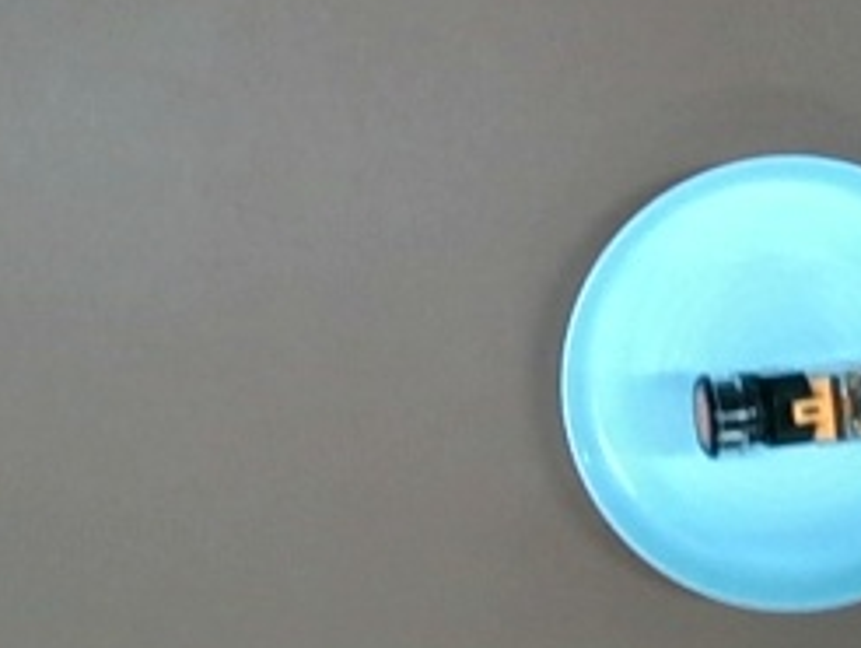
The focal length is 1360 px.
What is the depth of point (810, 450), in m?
0.567
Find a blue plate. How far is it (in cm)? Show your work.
Position in the image: (775, 264)
Edge pixels: (789, 159), (789, 607)
Size in pixels = 607 - 159 = 448 px
Real size ~ 18.5 cm
Distance = focal length * real size / size in pixels = 1360 * 18.5 / 448 = 56.2 cm
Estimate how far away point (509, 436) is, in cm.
57.9
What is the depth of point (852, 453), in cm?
56.6
